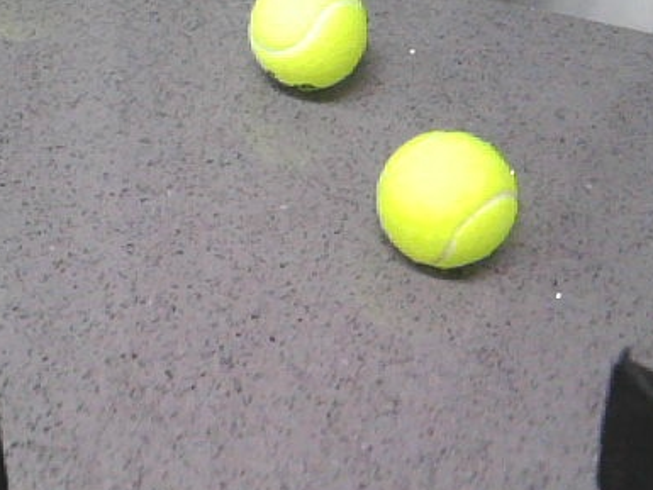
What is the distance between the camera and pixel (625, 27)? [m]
Approximately 0.606 m.
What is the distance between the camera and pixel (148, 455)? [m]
Approximately 0.338 m.
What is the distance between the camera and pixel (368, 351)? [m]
Approximately 0.388 m.
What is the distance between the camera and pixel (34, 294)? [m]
Approximately 0.374 m.
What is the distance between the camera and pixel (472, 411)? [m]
Approximately 0.379 m.
